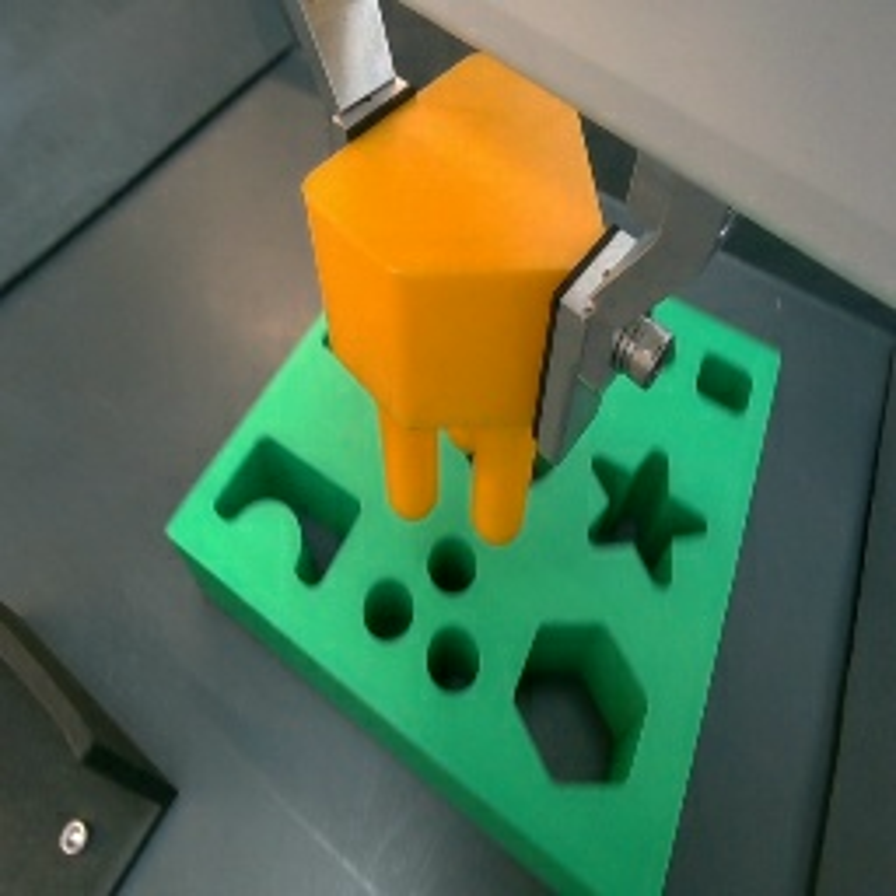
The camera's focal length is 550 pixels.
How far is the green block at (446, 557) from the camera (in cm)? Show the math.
Physical span: about 24.4 cm
Edge pixels: (186, 500), (722, 619)
Span in pixels = sqrt((722 - 186)^2 + (619 - 500)^2) = 549 px
Distance from the camera = focal length * physical span / span in pixels = 550 * 24.4 / 549 = 24.4 cm
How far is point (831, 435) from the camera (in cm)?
33.5
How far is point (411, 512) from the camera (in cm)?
19.6
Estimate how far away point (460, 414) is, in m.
0.141
